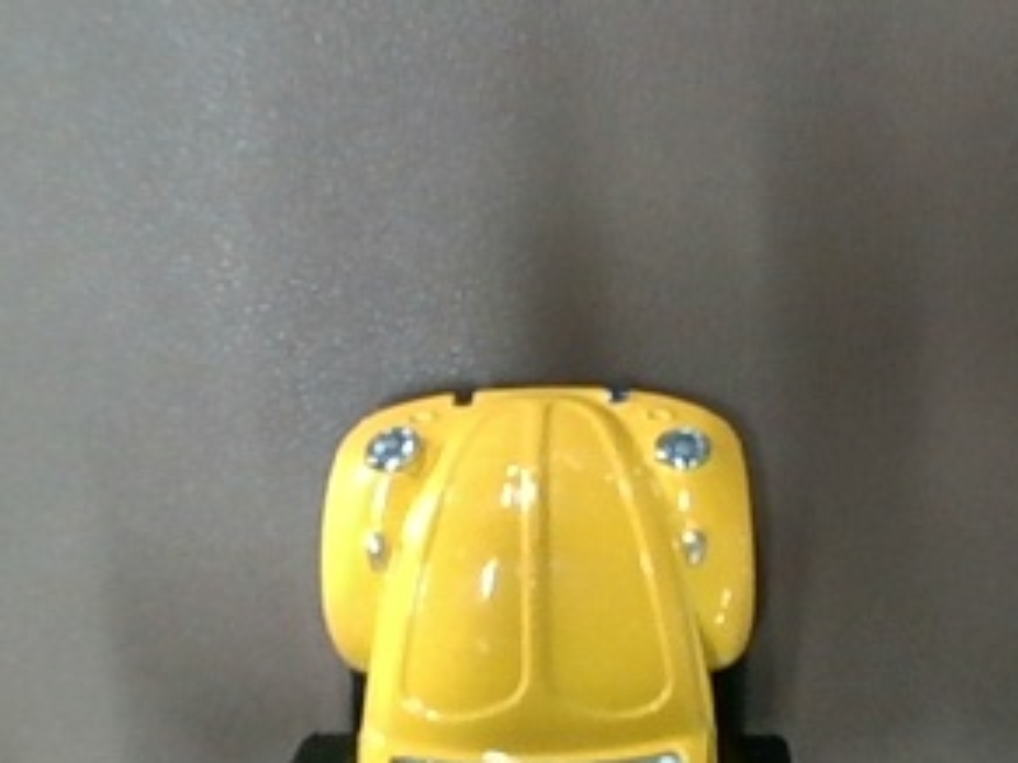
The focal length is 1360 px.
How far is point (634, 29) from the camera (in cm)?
15.6
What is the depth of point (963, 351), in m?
0.160
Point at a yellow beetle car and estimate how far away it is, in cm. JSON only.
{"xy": [533, 551], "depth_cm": 13.6}
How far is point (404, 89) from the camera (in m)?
0.157
